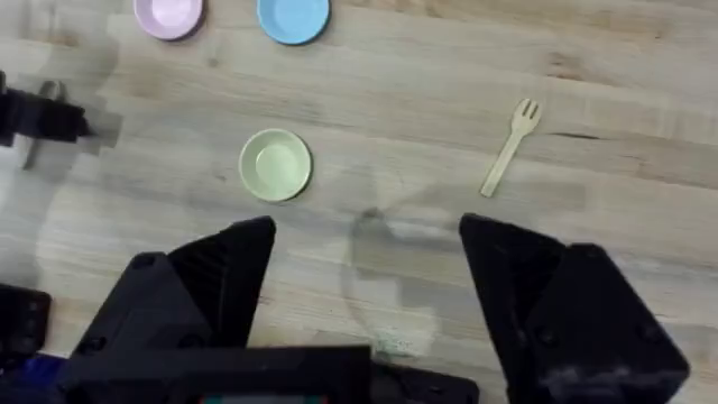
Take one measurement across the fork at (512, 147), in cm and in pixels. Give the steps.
Physical size ≈ 11.1 cm
Edges: (491, 197), (533, 100)
Apparent size = √((533 - 491)² + (197 - 100)²) = 106 px
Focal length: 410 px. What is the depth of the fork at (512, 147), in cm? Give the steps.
Depth = focal length × physical size / apparent size = 410 × 11.1 / 106 = 42.9 cm
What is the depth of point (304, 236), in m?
0.454
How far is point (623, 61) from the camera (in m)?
0.429
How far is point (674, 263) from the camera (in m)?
0.424
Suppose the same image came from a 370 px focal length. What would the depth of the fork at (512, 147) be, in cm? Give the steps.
Depth = focal length × physical size / apparent size = 370 × 11.1 / 106 = 38.7 cm
